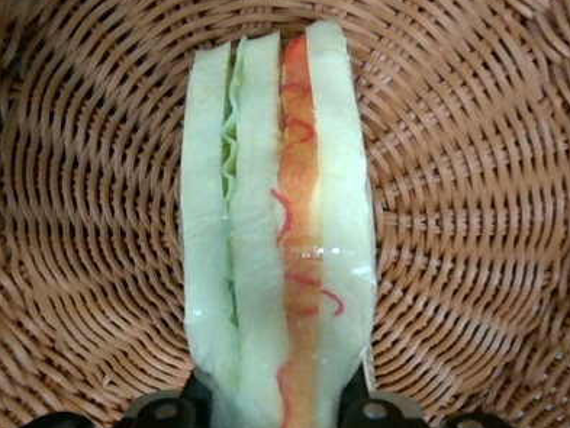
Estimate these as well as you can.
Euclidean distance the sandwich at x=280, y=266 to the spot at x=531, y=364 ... 134 mm.
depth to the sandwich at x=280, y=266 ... 135 mm.
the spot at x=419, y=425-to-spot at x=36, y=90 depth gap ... 86 mm.
